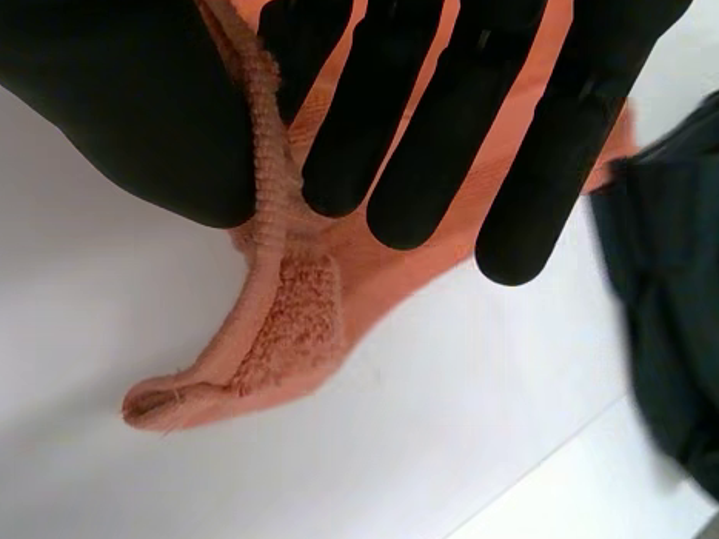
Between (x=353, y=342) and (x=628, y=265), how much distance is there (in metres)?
0.188

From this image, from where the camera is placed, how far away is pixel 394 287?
0.916 ft

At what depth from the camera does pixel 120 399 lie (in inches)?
8.34

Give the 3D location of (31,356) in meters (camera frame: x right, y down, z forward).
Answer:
(-0.109, 0.029, 0.196)

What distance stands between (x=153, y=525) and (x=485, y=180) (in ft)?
0.707

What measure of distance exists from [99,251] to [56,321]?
2.8 centimetres

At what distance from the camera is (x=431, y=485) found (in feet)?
0.956

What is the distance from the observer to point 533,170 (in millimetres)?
123

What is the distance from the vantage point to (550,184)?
122mm

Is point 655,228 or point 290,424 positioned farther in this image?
point 655,228

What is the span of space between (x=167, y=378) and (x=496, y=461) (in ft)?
0.602

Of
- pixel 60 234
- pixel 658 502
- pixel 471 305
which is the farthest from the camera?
pixel 658 502

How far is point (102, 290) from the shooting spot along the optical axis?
20.9cm

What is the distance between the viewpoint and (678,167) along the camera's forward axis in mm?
322

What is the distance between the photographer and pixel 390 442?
277 mm

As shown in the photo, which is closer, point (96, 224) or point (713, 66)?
point (96, 224)

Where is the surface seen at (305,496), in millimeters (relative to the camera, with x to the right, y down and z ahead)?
(-23, 94, 252)

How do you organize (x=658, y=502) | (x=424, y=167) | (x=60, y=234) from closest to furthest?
(x=424, y=167), (x=60, y=234), (x=658, y=502)

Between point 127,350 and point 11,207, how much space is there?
0.204 ft

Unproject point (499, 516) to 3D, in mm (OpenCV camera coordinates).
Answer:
(72, 128, 317)

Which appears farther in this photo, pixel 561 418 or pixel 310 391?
pixel 561 418

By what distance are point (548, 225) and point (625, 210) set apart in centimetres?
25.6

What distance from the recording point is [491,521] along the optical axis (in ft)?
1.029
